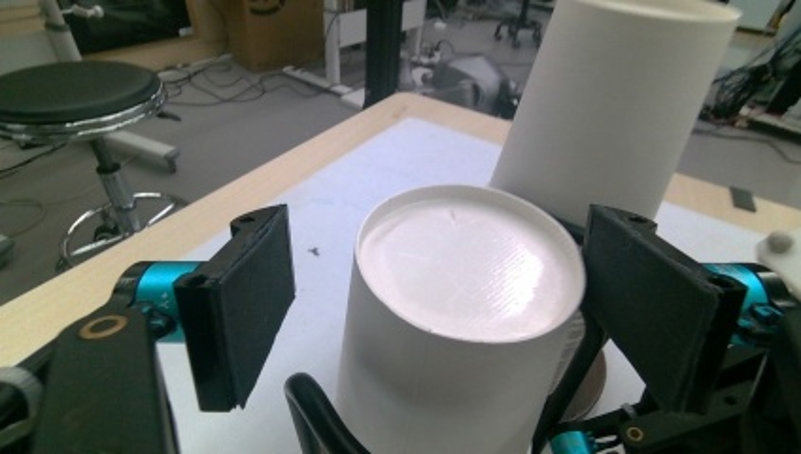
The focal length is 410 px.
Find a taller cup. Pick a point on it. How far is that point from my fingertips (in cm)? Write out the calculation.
Where the fingertips would meet: at (435, 254), depth ~ 11.4 cm
Taller cup: at (613, 104), depth ~ 13.2 cm
Ahead = object depth - fingertip depth = 13.2 - 11.4 = 1.8 cm
Right of the fingertips ~ 5.9 cm
Down from the fingertips ~ -4.7 cm
Distance = sqrt(ahead**2 + right**2 + down**2) = sqrt(1.8**2 + 5.9**2 + (-4.7)**2) = 7.8 cm
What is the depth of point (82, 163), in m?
1.51
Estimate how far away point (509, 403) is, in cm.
9.5
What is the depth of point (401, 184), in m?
0.40
